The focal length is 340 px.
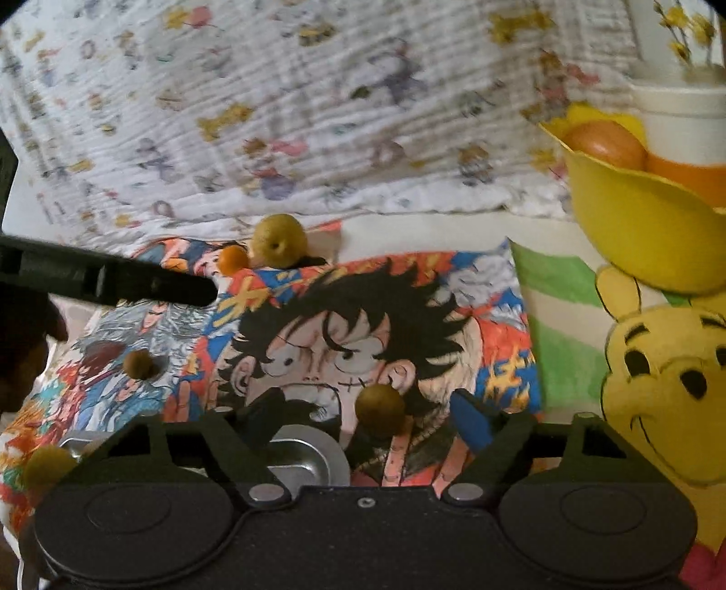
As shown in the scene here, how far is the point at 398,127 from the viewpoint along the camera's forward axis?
28.8 centimetres

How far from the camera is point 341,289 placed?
272mm

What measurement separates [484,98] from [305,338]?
262mm

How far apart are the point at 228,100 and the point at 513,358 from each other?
0.352 m

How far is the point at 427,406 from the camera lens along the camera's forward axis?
0.603ft

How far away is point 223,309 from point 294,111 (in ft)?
0.674

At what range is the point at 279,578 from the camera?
3.5cm

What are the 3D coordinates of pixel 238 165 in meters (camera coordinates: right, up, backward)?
(-0.144, 0.165, -0.336)

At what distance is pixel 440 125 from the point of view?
11.04 inches

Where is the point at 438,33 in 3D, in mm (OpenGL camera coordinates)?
(61, 240, -213)

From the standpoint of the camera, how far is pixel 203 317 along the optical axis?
1.005 ft

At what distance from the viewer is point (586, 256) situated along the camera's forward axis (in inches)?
9.41

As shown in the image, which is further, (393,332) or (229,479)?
(393,332)

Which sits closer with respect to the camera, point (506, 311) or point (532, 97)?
point (506, 311)

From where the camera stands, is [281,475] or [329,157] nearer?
[281,475]

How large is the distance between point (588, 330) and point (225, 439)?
0.211 metres

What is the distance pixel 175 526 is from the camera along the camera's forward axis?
4.1cm
